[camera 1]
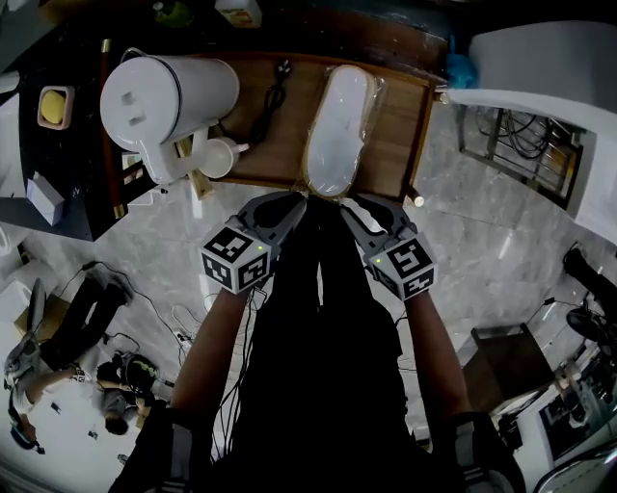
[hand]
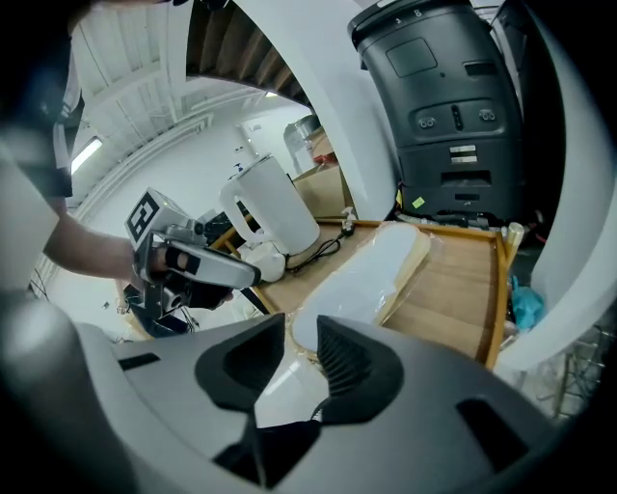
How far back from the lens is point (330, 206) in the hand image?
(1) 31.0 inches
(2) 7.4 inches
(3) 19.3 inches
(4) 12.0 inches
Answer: 1
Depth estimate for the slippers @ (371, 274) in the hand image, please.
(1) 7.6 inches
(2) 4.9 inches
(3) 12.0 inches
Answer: 1
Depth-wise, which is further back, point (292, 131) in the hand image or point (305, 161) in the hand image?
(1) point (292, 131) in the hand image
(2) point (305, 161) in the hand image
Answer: 1
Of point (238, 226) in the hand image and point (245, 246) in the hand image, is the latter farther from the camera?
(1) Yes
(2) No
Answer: 1
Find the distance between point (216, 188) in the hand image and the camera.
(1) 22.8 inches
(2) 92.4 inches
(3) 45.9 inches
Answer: 2
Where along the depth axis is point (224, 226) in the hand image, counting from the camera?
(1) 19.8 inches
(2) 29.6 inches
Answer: 1
